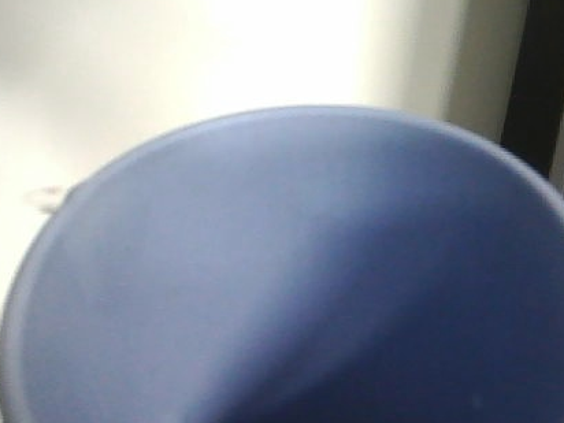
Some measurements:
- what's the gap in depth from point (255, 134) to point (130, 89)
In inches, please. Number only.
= 8.4
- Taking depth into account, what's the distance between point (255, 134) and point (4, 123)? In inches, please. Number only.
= 11.0
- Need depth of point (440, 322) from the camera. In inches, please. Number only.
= 5.3
